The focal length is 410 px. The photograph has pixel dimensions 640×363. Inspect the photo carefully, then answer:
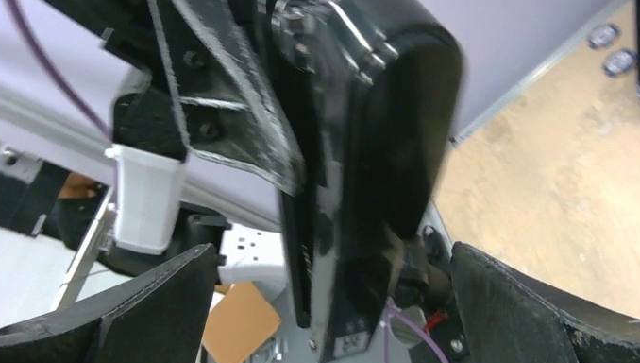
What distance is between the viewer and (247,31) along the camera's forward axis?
153 millimetres

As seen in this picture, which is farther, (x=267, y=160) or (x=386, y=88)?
(x=267, y=160)

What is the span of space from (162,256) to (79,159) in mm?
394

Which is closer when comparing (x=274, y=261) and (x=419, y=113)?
(x=419, y=113)

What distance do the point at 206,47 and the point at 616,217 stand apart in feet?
1.61

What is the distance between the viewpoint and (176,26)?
0.552 feet

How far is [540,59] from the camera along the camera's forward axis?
2.195 feet

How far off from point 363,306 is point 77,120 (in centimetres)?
68.9

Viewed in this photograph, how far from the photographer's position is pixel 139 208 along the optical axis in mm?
393

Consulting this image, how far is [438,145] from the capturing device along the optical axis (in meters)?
0.10

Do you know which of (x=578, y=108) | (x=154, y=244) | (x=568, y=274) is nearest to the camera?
(x=154, y=244)

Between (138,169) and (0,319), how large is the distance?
263.2cm

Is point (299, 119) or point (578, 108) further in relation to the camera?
point (578, 108)

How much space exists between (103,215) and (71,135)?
0.45 meters

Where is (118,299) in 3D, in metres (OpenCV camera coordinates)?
(-0.045, 0.026, 0.091)

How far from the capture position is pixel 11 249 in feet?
8.10

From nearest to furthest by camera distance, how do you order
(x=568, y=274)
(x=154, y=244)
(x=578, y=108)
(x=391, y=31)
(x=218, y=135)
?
(x=391, y=31) < (x=218, y=135) < (x=154, y=244) < (x=568, y=274) < (x=578, y=108)

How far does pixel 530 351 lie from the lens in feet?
0.28

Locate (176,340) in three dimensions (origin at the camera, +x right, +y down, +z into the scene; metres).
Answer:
(-0.039, 0.043, 0.110)

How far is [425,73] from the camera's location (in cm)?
8.1

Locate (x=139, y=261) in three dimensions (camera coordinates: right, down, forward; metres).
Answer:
(-0.196, 0.087, 0.446)

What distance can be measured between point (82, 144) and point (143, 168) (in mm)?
441

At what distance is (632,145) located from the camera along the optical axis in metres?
0.47
